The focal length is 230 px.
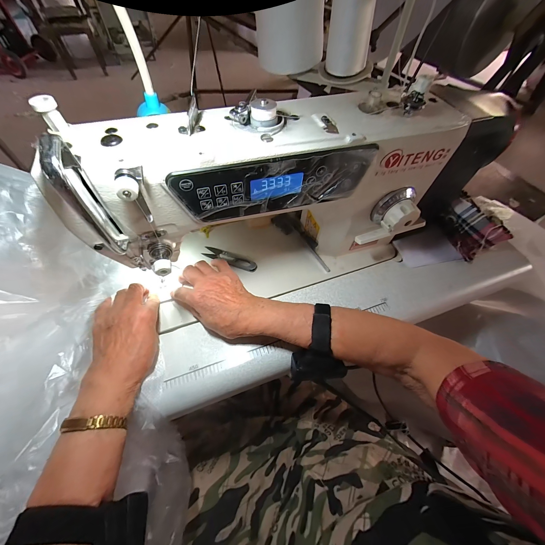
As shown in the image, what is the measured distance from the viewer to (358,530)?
22.9cm

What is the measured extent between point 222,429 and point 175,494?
0.183 m

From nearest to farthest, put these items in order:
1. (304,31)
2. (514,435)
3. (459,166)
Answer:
1. (514,435)
2. (459,166)
3. (304,31)

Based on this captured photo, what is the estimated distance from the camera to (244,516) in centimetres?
37.2

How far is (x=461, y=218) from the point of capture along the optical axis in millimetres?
391

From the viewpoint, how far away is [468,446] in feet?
0.667

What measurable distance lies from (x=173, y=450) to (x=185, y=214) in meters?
0.306

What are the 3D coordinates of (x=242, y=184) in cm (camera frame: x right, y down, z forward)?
(-2.9, -8.6, 22.7)

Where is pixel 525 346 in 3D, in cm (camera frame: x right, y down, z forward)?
(49.9, 14.6, 46.2)

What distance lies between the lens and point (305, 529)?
28.8 cm

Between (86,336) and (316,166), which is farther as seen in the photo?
(86,336)

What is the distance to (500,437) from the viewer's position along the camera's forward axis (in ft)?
0.598

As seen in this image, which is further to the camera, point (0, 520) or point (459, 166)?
point (459, 166)

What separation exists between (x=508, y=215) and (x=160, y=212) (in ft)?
2.880

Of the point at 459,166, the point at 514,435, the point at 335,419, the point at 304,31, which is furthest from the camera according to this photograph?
the point at 304,31

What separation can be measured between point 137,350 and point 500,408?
0.353 meters

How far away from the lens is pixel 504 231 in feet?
1.173

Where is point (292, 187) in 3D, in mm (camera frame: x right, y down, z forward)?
(22, -91, 251)

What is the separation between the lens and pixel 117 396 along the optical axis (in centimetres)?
24.4

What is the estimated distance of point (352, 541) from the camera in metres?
0.224

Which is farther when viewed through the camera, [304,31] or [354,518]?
[304,31]

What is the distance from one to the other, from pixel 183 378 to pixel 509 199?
1291mm

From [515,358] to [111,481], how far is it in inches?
27.20
